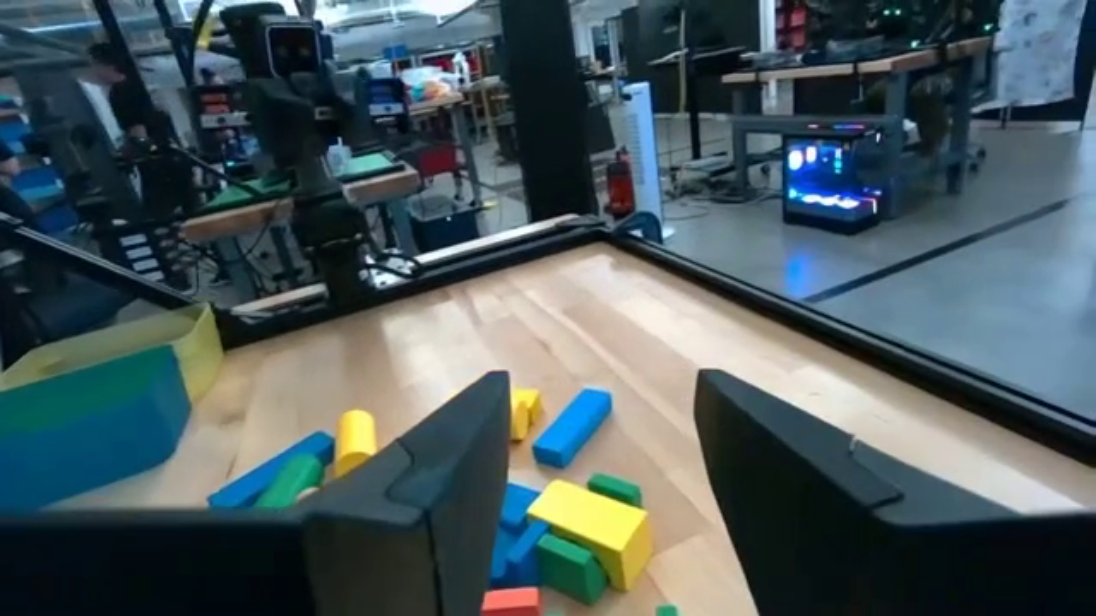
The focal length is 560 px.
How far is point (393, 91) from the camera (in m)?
0.529
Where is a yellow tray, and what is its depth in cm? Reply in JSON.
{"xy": [189, 341], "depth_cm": 58.1}
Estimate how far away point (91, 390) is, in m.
0.538
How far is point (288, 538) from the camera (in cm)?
3.5
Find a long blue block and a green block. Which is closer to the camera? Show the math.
Long blue block: pixel (576, 425), depth: about 39.6 cm
Green block: pixel (572, 574), depth: about 27.7 cm
Depths: 27.7 < 39.6
Closer to the camera: green block
